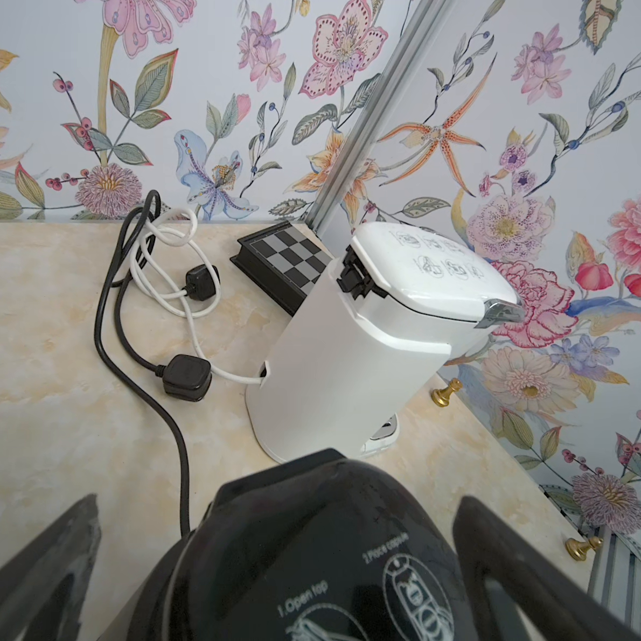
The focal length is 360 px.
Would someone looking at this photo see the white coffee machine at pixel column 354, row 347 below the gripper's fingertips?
No.
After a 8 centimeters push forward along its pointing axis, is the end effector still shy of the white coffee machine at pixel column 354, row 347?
Yes
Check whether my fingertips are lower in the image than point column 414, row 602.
No.
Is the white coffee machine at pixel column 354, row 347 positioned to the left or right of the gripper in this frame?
For the white coffee machine at pixel column 354, row 347, it's right.
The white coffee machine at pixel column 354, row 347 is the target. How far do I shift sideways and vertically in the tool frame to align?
In the gripper's own frame, pointing the fingers straight at the white coffee machine at pixel column 354, row 347 calls for a shift of 6.1 centimeters to the right and 6.5 centimeters down.
